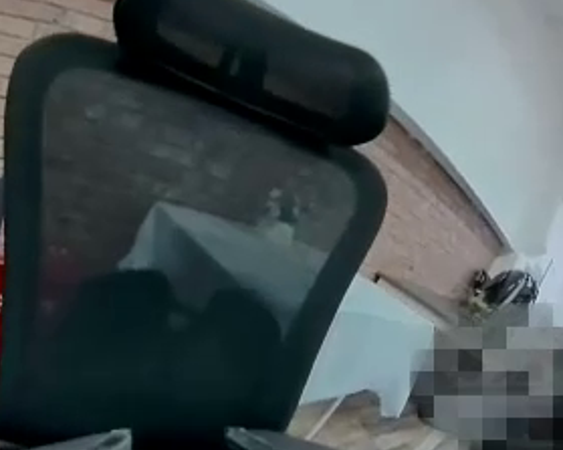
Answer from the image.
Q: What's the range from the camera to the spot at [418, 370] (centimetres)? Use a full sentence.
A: The range from the camera to the spot at [418, 370] is 95.5cm.
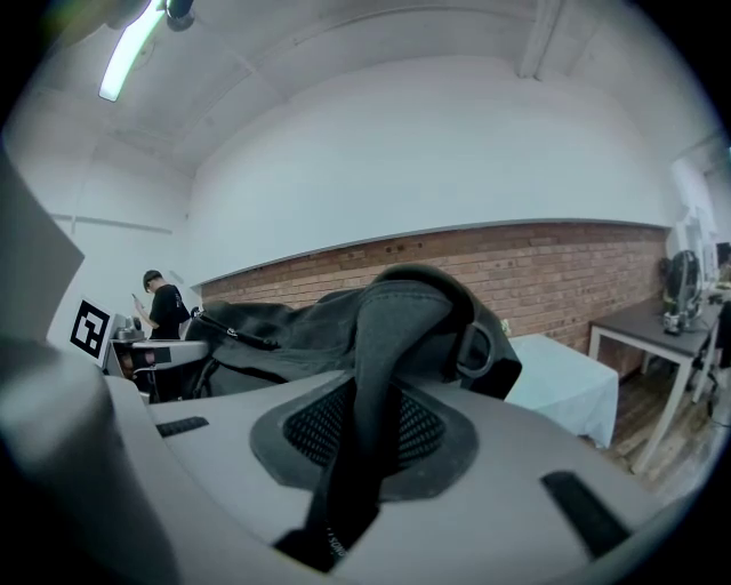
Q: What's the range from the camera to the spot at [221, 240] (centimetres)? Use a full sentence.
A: The range from the camera to the spot at [221, 240] is 127.4cm.
